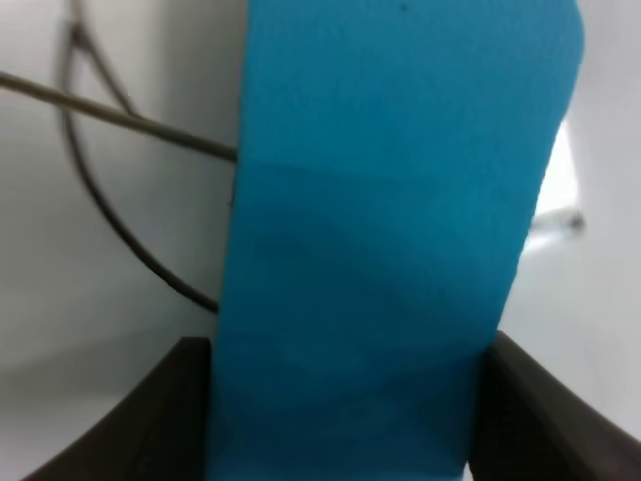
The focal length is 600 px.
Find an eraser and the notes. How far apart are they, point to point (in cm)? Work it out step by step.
Eraser: at (391, 230), depth ≈ 10.4 cm
Notes: at (371, 241), depth ≈ 10.4 cm
Difference across the image ≈ 0.4 cm
Depth difference = 10.4 - 10.4 = 0.0 cm
Distance = √(difference across the image² + depth difference²) = √(0.4² + 0.0²) = 0.4 cm
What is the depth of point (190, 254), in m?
0.123
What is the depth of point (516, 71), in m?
0.097
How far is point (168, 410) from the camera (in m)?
0.097
